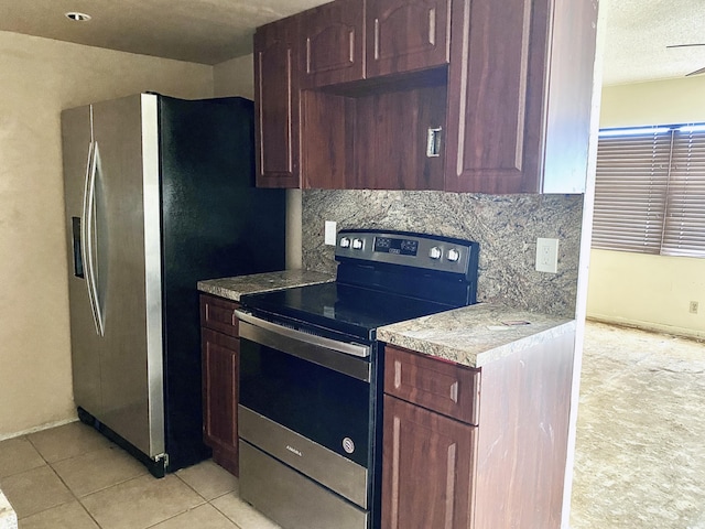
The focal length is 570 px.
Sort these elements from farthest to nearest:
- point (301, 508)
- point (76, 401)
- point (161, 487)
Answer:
point (76, 401) > point (161, 487) > point (301, 508)

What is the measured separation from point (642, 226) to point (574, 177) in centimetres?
436

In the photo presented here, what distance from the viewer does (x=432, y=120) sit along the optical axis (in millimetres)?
2373

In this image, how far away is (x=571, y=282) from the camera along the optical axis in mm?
2051

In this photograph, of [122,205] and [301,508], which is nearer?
[301,508]

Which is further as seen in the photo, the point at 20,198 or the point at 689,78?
the point at 689,78

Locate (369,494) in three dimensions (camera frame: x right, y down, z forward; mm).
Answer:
(58, 780, 1922)

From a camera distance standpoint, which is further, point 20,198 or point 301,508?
point 20,198

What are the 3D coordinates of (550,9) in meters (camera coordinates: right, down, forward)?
(0.59, -0.76, 1.69)

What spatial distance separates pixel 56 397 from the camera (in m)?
3.23

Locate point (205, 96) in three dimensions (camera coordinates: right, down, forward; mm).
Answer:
(-926, -1057, 3561)

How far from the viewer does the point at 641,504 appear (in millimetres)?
2535

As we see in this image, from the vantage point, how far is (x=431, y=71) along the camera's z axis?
206 centimetres

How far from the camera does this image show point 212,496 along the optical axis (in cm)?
254

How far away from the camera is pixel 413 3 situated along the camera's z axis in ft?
6.64

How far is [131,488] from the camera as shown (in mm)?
2580

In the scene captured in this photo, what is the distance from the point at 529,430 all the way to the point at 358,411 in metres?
0.57

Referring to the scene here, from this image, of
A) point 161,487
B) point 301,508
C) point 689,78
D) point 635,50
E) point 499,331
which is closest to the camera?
point 499,331

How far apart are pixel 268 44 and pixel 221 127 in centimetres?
44

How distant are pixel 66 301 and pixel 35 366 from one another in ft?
1.28

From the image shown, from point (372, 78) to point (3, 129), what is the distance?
2.00m

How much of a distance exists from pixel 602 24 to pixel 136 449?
2693 mm

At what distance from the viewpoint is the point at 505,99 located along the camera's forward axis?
1.80m
